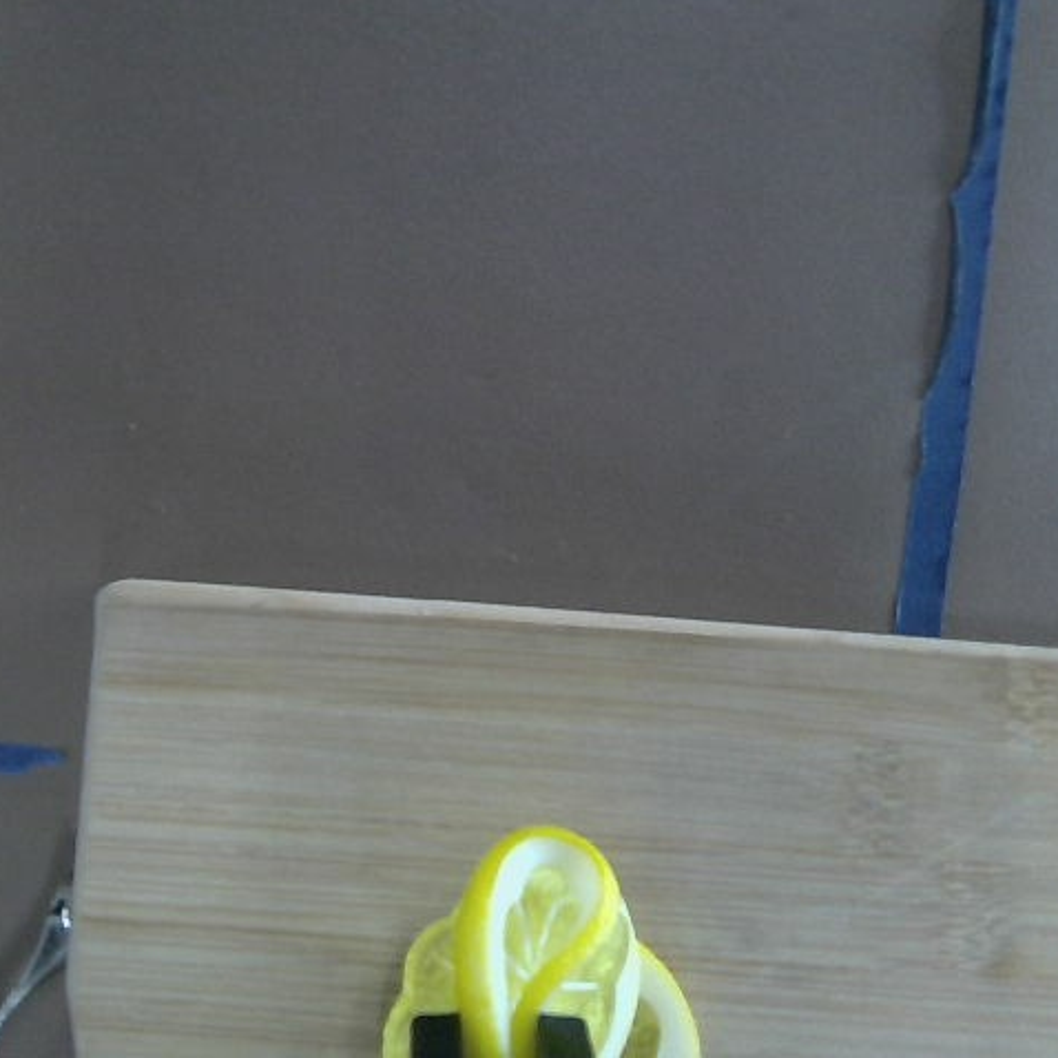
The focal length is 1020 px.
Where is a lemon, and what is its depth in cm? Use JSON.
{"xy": [538, 935], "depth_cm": 16.3}
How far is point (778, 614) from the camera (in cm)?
21.7
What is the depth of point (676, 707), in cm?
20.1
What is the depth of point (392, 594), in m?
0.217
